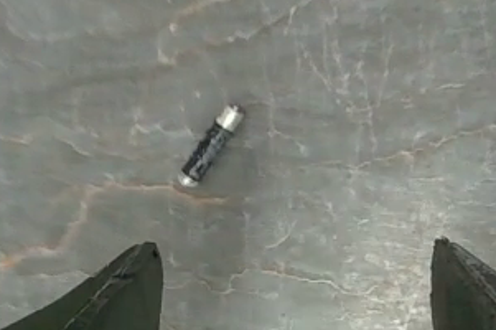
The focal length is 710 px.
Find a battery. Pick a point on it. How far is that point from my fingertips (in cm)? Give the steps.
Where the fingertips would meet: pixel (294, 259), depth ≈ 14.9 cm
Battery: pixel (215, 137), depth ≈ 32.0 cm
Forward = object depth - fingertip depth = 32.0 - 14.9 = 17.1 cm
Right of the fingertips ≈ -3.7 cm
Down from the fingertips ≈ -3.4 cm
Distance = sqrt(forward^2 + right^2 + down^2) = sqrt(17.1^2 + (-3.7)^2 + (-3.4)^2) = 17.8 cm
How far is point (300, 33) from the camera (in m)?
0.319
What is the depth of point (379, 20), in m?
0.304
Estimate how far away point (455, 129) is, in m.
0.288
